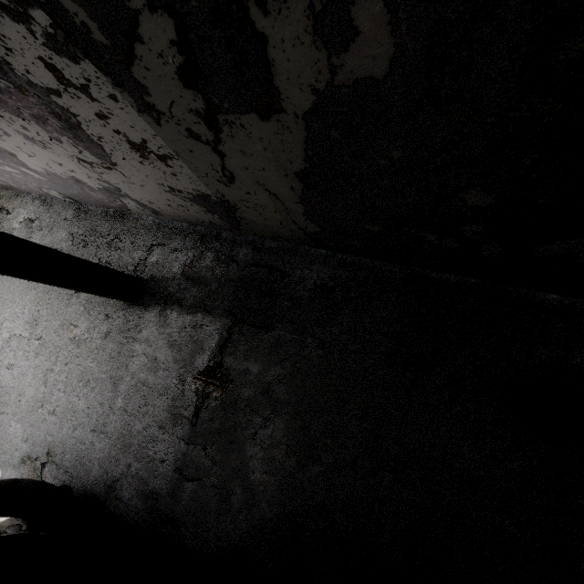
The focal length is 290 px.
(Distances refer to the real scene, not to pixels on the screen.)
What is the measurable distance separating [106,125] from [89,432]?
5.89m

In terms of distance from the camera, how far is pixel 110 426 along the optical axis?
5.98m

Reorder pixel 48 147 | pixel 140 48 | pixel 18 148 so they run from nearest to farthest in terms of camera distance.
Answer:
pixel 140 48
pixel 48 147
pixel 18 148

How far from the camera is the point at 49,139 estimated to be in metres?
4.18

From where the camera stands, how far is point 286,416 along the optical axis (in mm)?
5258

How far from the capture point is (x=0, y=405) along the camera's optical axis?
263 inches

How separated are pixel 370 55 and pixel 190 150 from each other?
7.74 feet

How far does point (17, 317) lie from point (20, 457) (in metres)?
3.17

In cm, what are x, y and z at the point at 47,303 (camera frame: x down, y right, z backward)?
(27, -583, -697)

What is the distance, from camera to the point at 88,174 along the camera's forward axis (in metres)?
5.20

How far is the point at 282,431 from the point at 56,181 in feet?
22.4

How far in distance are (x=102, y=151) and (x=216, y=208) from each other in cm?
175

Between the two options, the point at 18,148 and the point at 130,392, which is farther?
the point at 130,392

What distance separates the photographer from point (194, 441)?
218 inches

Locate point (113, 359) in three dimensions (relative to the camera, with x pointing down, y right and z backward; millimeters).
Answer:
(1461, -3833, -6273)

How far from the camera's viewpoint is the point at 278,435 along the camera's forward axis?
5223 mm

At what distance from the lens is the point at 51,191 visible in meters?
7.02

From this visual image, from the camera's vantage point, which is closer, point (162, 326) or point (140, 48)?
point (140, 48)

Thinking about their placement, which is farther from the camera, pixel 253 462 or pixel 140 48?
pixel 253 462

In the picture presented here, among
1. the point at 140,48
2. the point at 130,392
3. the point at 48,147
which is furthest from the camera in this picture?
the point at 130,392

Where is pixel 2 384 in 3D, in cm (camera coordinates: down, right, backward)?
(215, -674, -679)

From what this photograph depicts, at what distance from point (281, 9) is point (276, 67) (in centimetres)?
37

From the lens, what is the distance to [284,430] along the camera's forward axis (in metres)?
5.22
